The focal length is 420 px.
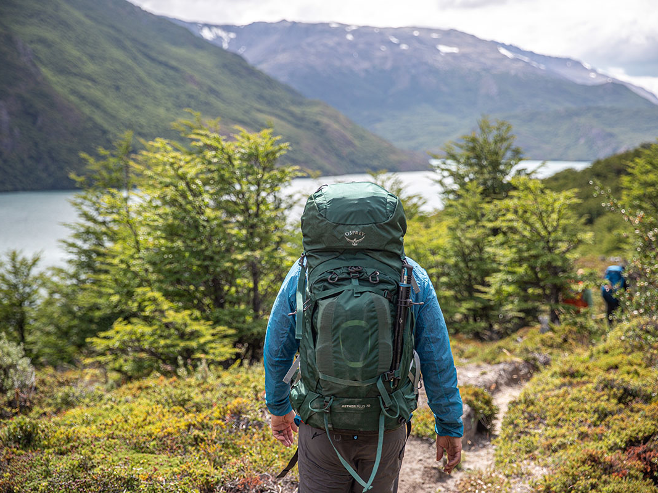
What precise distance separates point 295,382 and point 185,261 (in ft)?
28.3

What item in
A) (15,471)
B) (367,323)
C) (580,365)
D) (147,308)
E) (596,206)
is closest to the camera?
(367,323)

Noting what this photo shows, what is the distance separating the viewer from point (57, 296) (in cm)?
2121

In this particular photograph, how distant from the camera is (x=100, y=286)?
16.6 meters

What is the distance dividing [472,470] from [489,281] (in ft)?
34.0

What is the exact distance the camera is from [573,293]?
11824mm

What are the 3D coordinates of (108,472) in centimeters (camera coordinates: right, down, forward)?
(-179, 183, 336)

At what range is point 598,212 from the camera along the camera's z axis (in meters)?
33.3

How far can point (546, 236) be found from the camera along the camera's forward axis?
11.6m

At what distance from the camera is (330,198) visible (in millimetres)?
2062

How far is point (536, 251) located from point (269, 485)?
1019 cm

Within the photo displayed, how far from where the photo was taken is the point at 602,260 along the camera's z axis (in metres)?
20.0

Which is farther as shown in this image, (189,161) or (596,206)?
(596,206)

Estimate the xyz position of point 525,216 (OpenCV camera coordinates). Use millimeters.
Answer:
(5604, -853, 11833)

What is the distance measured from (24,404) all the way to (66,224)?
18341mm

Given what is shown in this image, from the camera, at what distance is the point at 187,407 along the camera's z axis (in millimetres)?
4946

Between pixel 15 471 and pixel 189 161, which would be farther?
pixel 189 161

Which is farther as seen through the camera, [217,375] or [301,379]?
[217,375]

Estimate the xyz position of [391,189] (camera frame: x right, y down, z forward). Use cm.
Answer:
(254, -233, 1697)

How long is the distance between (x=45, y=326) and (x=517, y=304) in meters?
18.7

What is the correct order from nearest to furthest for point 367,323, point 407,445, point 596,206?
point 367,323 < point 407,445 < point 596,206

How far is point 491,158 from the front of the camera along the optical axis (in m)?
16.7

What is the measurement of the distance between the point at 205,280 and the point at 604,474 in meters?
8.95
